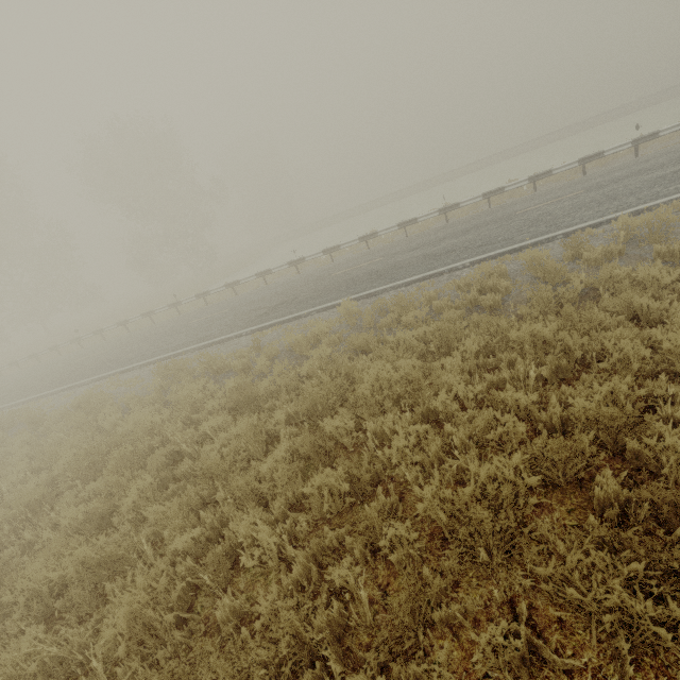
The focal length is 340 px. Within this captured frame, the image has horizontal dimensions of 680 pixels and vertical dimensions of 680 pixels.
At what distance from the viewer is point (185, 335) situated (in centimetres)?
1435

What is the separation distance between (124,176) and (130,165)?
4686 mm

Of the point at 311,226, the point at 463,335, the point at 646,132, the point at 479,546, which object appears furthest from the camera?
the point at 311,226

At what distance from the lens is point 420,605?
2.93m

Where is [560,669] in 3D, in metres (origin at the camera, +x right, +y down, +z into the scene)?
(1.54, 2.30, 2.37)

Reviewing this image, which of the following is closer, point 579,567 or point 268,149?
point 579,567

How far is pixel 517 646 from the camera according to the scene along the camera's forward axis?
2.31 m

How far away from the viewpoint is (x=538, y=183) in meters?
17.6

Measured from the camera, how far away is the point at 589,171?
1616 centimetres

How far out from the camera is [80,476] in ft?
23.9

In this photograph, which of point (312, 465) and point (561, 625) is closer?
point (561, 625)

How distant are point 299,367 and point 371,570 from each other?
4.97m

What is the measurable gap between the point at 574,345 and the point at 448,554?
3.20 m

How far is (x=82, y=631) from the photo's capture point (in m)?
3.80

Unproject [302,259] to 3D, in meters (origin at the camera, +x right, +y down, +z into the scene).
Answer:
(-2.00, -4.26, 18.05)

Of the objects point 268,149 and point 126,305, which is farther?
point 268,149

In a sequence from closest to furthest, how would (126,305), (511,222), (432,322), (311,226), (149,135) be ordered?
1. (432,322)
2. (511,222)
3. (149,135)
4. (126,305)
5. (311,226)

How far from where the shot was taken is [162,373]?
1054 centimetres

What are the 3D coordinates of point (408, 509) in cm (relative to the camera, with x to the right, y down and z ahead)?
(78, 194, 389)
